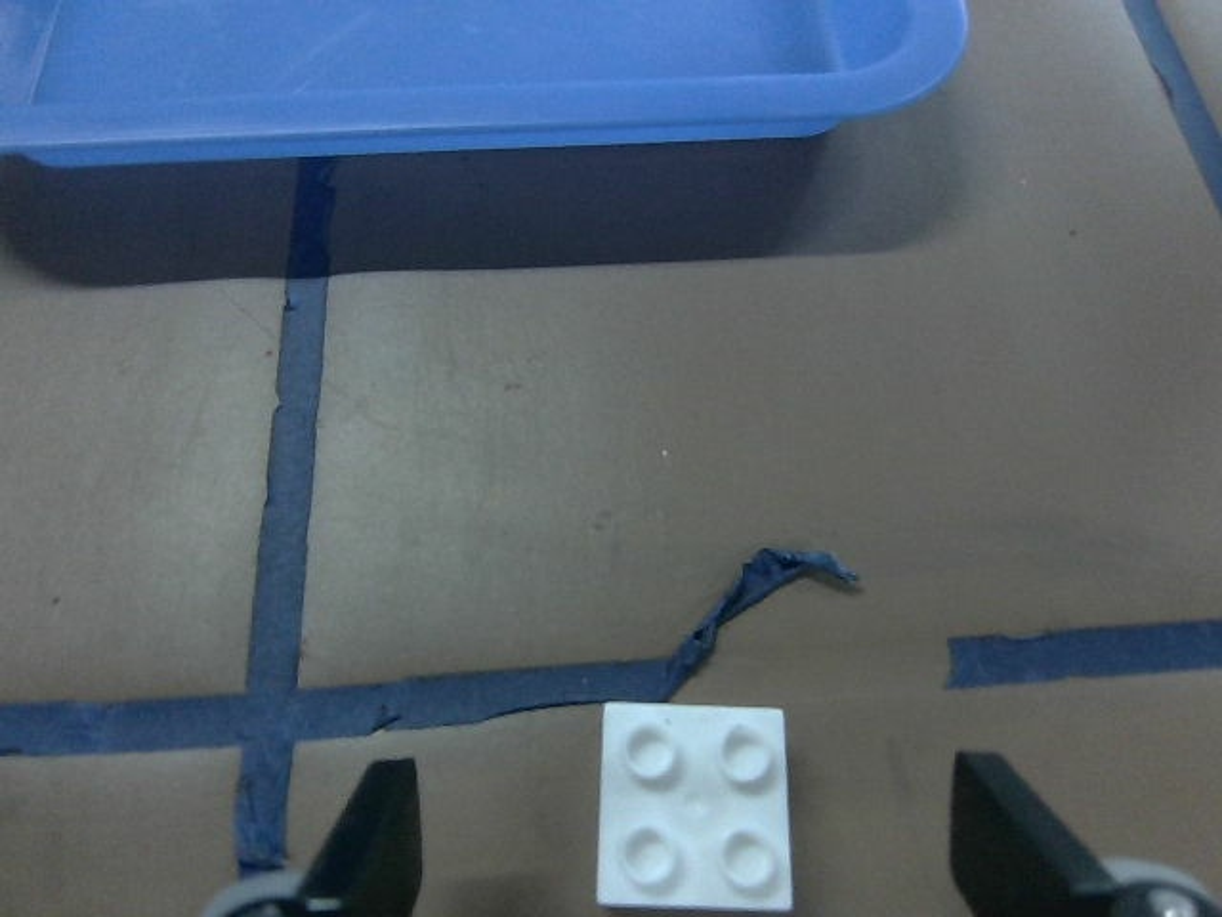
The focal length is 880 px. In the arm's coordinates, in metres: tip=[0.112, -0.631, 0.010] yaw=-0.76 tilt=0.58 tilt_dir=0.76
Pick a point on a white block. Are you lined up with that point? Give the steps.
White block: at (694, 810)
Where the gripper would land: (682, 784)
Gap right in the picture ≈ 0.001 m
Gap up in the picture ≈ -0.006 m
Picture right, in the arm's axes = (cos(yaw), sin(yaw)) = (cos(-0.76), sin(-0.76)) = (0.725, -0.689)
Picture up, in the arm's axes = (-sin(yaw), cos(yaw)) = (0.689, 0.725)
Move = gap right × picture right + gap up × picture up = 0.001 × (0.725, -0.689) + (-0.006) × (0.689, 0.725) = (-0.003, -0.005) m
Target = tip + move = (0.112, -0.631) + (-0.003, -0.005) = (0.109, -0.636) m
Distance to move = √((-0.003)² + (-0.005)²) = 0.006 m
Lined up (within 0.02 m)? 0.006 < 0.02, so yes
